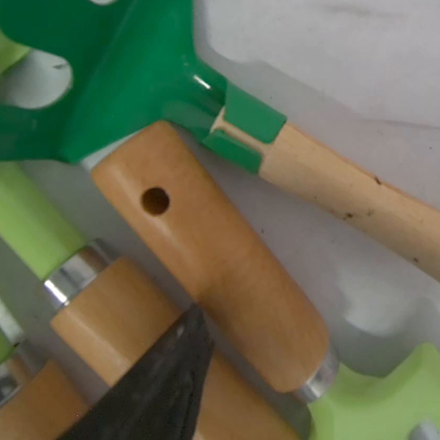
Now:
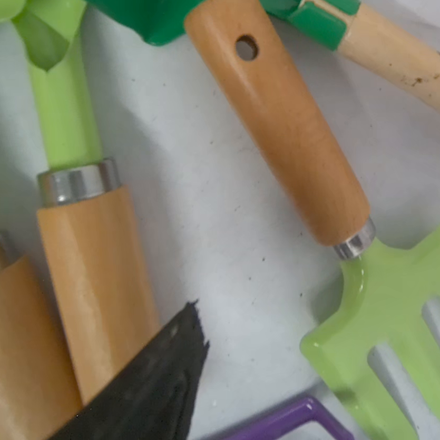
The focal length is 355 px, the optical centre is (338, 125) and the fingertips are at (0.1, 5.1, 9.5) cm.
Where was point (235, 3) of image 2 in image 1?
[142, 154]
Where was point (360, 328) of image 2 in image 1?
out of view
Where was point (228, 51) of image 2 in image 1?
[137, 206]
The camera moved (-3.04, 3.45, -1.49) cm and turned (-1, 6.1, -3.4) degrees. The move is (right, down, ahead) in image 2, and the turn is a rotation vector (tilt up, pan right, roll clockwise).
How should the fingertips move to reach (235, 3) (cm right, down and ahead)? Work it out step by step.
Match in image 1: (142, 154)
Lens distortion: small
With the camera's turn undone = (142, 154) rotated by (1, -6.1, 3.4) degrees = (88, 136)
Parallax in x = 88 - 235 = -147 px
Pixels from centre = 88 - 338 = -250 px
Depth = (focal length · move right - pixels from centre · move ahead) / parallax = (355 · (-3.04) - (-250) · (-1.49)) / (-147) = (-1079.2 - 372.5) / (-147) = -1451.7 / (-147) = 9.9 cm
Right of the camera ≈ -2.9 cm
Down from the camera ≈ -3.2 cm
Offset = (right, down, depth) - fingertips = (-2.9, -3.2, 9.9) - (0.1, 5.1, 9.5) = (-3.0, -8.3, 0.4) cm
Would the fingertips close on that exact spot? no
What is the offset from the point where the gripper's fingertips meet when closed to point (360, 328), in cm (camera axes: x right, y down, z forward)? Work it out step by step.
Match in image 1: out of view, so can't triangulate
Depth by eye ≈ 12.7 cm
Right of the camera ≈ 0.8 cm
Down from the camera ≈ 6.8 cm
Offset = (right, down, depth) - fingertips = (0.8, 6.8, 12.7) - (0.1, 5.1, 9.5) = (0.7, 1.7, 3.2) cm
Would the fingertips close on that exact spot? no
